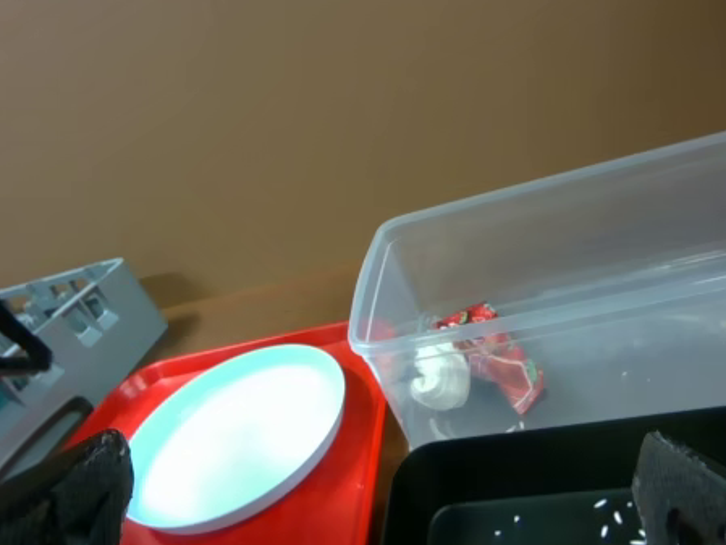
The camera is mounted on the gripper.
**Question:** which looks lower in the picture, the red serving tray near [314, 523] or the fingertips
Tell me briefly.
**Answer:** The red serving tray near [314, 523] is lower in the picture.

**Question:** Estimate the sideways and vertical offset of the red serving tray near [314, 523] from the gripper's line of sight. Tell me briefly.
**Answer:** About 4.3 cm to the left and 20.3 cm down.

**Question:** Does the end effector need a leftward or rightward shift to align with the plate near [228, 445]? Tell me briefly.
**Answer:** left

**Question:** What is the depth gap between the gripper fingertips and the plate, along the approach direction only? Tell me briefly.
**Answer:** Roughly 23.8 cm ahead of the tips.

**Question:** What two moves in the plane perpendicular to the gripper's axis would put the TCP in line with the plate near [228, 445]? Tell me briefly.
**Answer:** You'd move 12.1 cm to the left and 22.6 cm down.

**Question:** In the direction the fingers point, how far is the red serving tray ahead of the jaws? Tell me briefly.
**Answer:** Around 15.0 cm to go.

